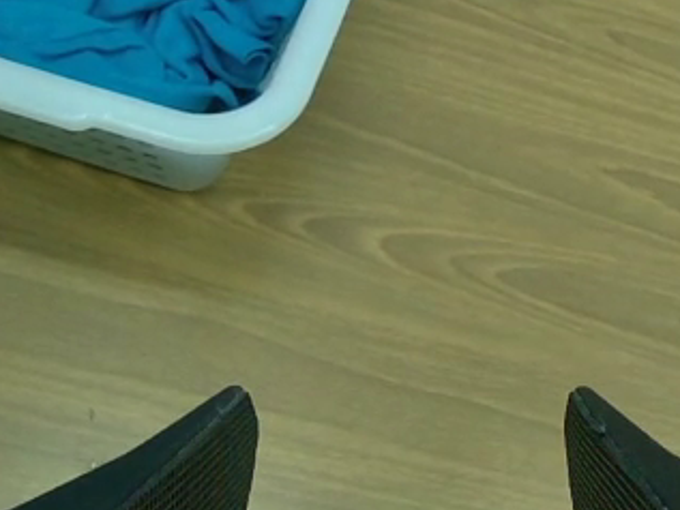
The spot at (x=382, y=129) further away than the white basket near (x=74, y=110)? Return a boolean. True
The spot at (x=340, y=241) further away than the spot at (x=211, y=31)? Return a boolean. True
The spot at (x=97, y=294) further away than the spot at (x=183, y=489)? Return a boolean. True
20 inches: is the spot at (x=74, y=459) farther than that from the camera? Return a boolean. False
What's the range from the camera to the spot at (x=3, y=481) (inches)? 12.7 inches.
